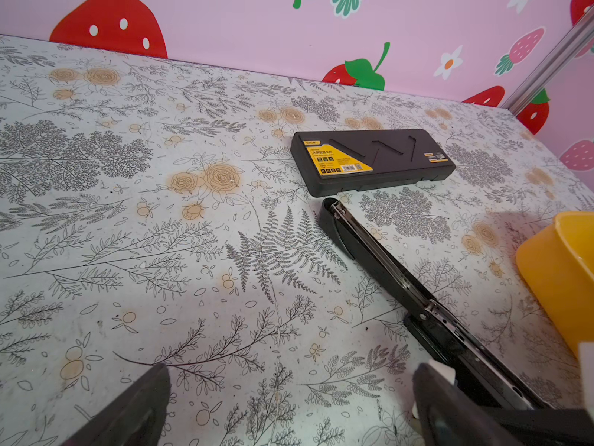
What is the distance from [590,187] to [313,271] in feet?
2.364

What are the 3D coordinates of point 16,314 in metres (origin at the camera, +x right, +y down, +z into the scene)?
(-0.203, 0.062, 0.174)

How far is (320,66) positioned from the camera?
50.6cm

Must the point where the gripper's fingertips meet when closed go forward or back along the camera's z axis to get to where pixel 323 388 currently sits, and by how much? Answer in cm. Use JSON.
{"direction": "forward", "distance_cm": 10.5}

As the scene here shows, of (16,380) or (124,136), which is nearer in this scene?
(16,380)

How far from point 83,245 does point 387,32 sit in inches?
22.53

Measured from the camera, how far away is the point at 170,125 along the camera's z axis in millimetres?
320

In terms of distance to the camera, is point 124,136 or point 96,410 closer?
point 96,410

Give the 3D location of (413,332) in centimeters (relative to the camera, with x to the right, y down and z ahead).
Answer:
(11.4, 10.0, 24.1)

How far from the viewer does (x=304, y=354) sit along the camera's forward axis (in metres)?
0.209

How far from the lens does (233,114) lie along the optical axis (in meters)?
0.364

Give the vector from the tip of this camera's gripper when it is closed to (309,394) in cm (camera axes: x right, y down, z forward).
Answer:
(1.2, 7.2, 10.1)

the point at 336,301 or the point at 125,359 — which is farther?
the point at 336,301

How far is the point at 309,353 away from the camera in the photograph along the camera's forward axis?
209mm

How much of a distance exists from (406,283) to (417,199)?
0.161 meters

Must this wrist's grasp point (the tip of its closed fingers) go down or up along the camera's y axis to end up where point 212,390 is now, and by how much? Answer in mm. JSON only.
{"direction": "down", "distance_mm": 61}

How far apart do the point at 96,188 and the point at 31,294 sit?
0.337 feet

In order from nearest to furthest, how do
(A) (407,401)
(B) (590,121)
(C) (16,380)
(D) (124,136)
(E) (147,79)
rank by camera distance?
(C) (16,380) → (A) (407,401) → (D) (124,136) → (E) (147,79) → (B) (590,121)

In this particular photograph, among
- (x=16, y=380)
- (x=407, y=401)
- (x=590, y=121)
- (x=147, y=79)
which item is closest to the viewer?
(x=16, y=380)

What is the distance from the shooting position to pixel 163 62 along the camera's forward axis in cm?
39.0

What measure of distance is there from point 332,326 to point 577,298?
10.58 inches

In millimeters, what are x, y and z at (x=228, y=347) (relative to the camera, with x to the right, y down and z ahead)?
(-55, 94, 197)

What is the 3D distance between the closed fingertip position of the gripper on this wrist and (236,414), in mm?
118

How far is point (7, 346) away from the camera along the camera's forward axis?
0.163 meters

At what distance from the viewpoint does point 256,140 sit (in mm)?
345

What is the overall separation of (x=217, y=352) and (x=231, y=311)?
1.24 inches

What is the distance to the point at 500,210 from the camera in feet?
1.309
